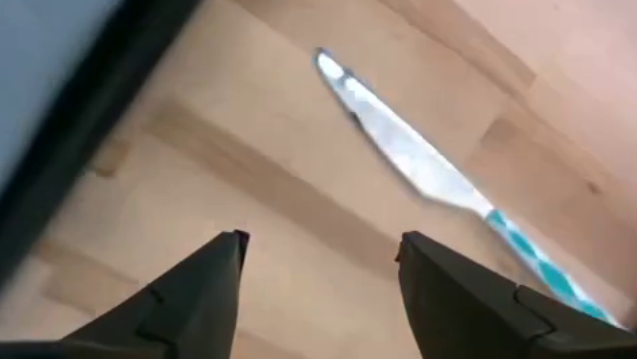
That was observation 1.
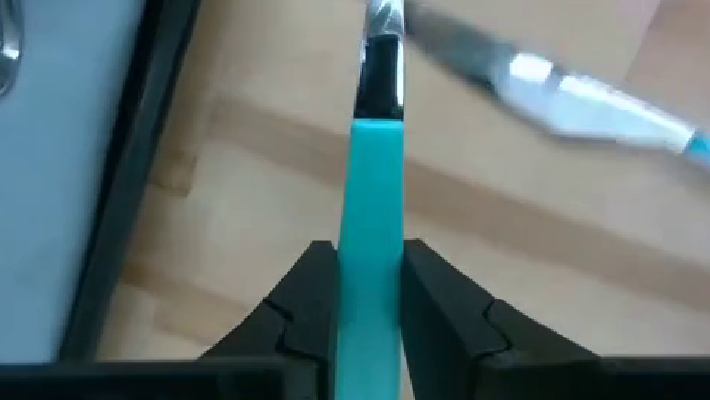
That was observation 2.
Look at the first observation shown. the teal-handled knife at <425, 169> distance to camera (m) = 0.209
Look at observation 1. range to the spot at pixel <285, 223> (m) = 0.198
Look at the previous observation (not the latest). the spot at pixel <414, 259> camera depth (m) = 0.096
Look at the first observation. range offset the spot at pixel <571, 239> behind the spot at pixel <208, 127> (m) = 0.055
